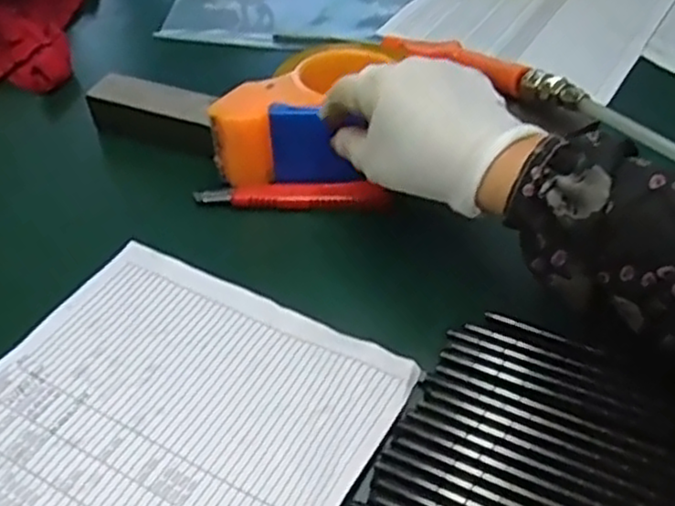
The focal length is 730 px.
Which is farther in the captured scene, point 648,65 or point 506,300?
point 648,65

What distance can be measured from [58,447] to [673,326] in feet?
0.991

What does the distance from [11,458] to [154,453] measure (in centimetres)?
7.0

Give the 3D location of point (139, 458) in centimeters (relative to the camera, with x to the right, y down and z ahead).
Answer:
(-9.7, 10.1, 36.1)

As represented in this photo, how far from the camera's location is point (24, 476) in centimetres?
35.9

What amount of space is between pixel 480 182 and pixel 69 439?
0.242 m

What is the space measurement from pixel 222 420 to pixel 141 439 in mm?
41

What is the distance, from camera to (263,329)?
41.4 centimetres

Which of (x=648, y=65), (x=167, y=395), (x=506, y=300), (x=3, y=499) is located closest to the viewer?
(x=3, y=499)

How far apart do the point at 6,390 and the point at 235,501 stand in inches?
5.66

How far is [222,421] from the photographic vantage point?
37.5cm

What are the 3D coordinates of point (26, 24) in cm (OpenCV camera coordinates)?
(-25.9, -19.1, 61.8)

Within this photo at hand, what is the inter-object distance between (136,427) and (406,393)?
13.9cm

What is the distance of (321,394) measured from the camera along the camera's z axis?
378 mm

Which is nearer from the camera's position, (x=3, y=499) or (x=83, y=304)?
(x=3, y=499)

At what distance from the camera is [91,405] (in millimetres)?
384

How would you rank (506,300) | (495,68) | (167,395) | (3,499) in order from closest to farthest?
(3,499)
(167,395)
(506,300)
(495,68)

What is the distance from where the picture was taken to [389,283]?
1.534ft

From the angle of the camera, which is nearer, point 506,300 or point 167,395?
point 167,395

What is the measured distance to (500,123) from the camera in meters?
0.379

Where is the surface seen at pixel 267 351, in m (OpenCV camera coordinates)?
(-0.039, 0.054, 0.404)

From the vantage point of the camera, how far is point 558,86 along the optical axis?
0.473 meters

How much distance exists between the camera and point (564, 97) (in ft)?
1.547
